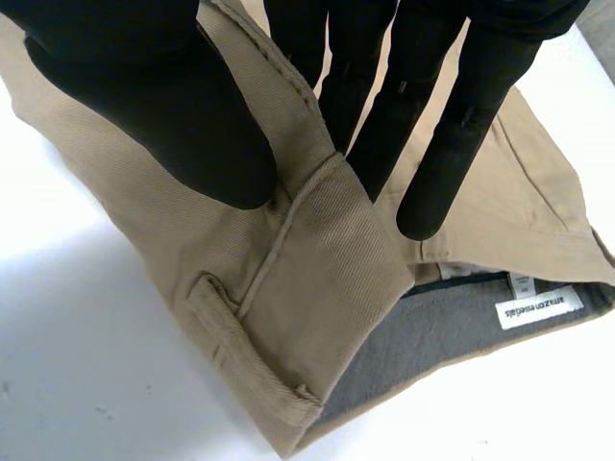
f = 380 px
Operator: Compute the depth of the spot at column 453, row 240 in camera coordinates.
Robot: 25.0 cm
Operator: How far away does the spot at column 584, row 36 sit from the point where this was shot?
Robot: 59.5 cm
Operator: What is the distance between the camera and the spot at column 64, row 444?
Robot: 13.1 cm
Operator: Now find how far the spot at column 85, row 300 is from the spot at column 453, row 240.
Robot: 21.2 cm
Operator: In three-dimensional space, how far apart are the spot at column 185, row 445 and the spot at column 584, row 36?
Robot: 77.0 cm
